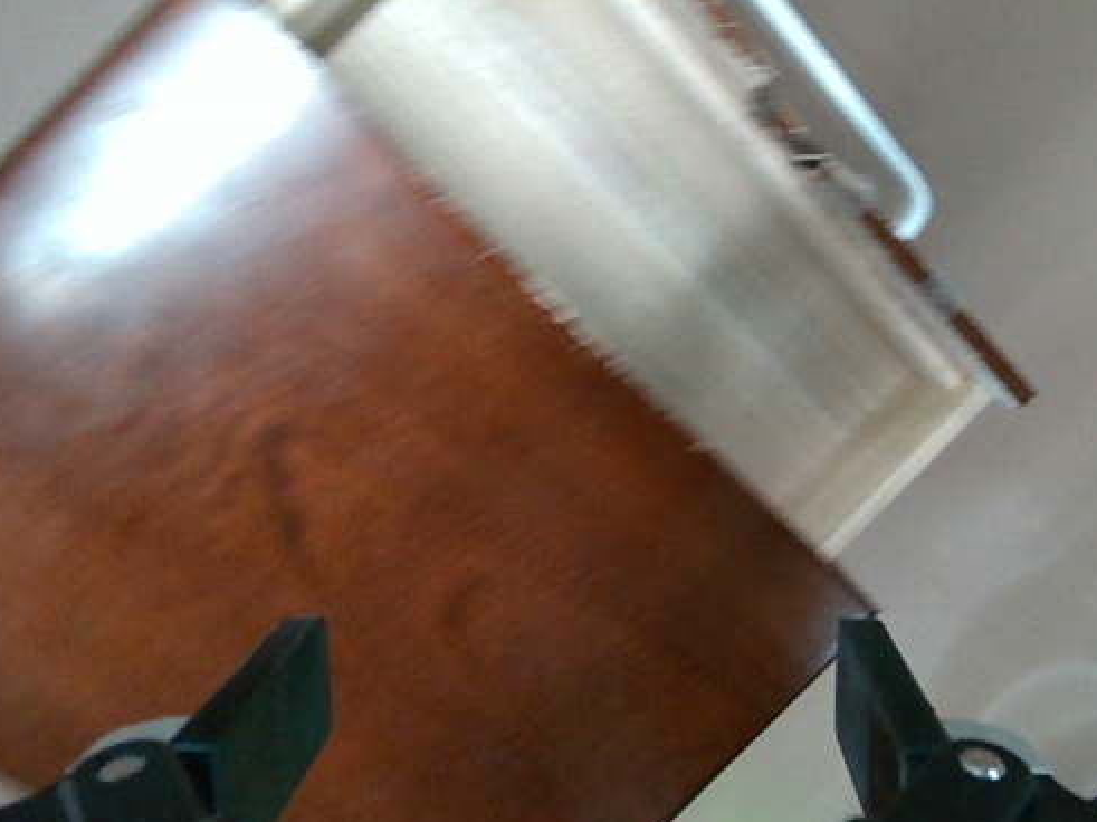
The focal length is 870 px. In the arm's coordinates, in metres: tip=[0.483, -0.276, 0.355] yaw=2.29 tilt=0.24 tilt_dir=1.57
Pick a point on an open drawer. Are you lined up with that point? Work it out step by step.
Open drawer: pixel (651, 228)
Where the gripper would land: (529, 401)
Gap right in the picture ≈ 0.063 m
Gap up in the picture ≈ 0.048 m
Picture right, in the arm's axes = (cos(yaw), sin(yaw)) = (cos(2.29), sin(2.29)) = (-0.659, 0.752)
Picture up, in the arm's axes = (-sin(yaw), cos(yaw)) = (-0.752, -0.659)
Move = gap right * picture right + gap up * picture up = 0.063 * (-0.659, 0.752) + 0.048 * (-0.752, -0.659) = (-0.078, 0.016) m
New position = tip + move = (0.483, -0.276) + (-0.078, 0.016) = (0.405, -0.260) m
Distance to move = sqrt((-0.078)^2 + 0.016^2) = 0.080 m
Lined up (within 0.02 m)? 0.080 >= 0.02, so no
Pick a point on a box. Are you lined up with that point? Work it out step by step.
Box: pixel (316, 450)
Where the gripper would land: (529, 401)
Gap right in the picture ≈ -0.074 m
Gap up in the picture ≈ -0.011 m
Picture right, in the arm's axes = (cos(yaw), sin(yaw)) = (cos(2.29), sin(2.29)) = (-0.659, 0.752)
Picture up, in the arm's axes = (-sin(yaw), cos(yaw)) = (-0.752, -0.659)
Move = gap right * picture right + gap up * picture up = -0.074 * (-0.659, 0.752) + (-0.011) * (-0.752, -0.659) = (0.057, -0.048) m
New position = tip + move = (0.483, -0.276) + (0.057, -0.048) = (0.540, -0.324) m
Distance to move = sqrt(0.057^2 + (-0.048)^2) = 0.075 m
Lined up (within 0.02 m)? 0.075 >= 0.02, so no
